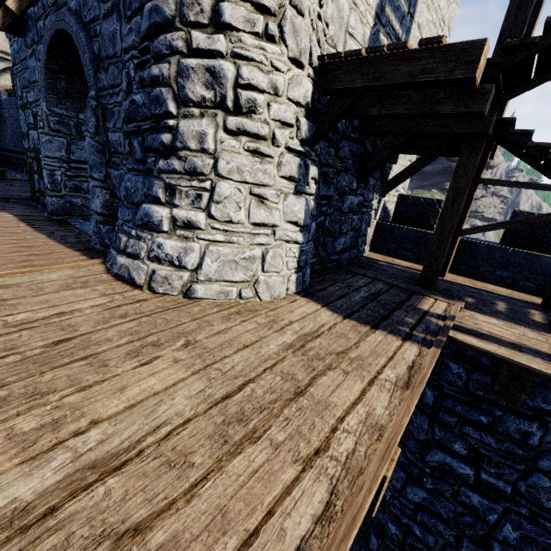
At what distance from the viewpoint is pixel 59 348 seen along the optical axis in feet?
8.59

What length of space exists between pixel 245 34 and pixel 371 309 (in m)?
4.10

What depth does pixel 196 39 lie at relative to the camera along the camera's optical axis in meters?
3.22

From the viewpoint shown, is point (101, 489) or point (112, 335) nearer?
point (101, 489)

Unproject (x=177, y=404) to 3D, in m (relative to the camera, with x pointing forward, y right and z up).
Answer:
(2.19, -0.78, -1.02)

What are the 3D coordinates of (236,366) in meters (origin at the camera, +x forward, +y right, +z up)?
(2.72, -0.39, -0.90)

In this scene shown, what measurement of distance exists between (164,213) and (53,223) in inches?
228

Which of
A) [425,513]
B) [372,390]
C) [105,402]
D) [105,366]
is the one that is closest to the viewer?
[105,402]

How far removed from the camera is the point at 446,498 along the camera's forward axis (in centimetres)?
447

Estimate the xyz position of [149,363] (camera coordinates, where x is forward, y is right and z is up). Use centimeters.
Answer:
(259, -118, -83)

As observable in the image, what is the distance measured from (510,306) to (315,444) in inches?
243

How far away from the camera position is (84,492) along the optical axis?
5.04ft

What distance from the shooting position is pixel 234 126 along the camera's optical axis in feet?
11.4

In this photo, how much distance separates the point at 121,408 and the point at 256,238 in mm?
2594

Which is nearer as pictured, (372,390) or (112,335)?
(372,390)

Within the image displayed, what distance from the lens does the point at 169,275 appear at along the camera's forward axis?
3.84 m

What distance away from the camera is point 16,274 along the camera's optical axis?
3.97 meters

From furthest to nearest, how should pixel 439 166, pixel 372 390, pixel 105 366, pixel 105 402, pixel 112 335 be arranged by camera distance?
pixel 439 166 > pixel 112 335 > pixel 372 390 > pixel 105 366 > pixel 105 402

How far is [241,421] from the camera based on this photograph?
6.97 feet

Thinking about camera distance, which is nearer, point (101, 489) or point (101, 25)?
point (101, 489)

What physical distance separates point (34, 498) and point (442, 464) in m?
5.30

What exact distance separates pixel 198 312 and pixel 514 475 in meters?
5.12

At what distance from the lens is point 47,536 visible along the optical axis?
4.40 ft
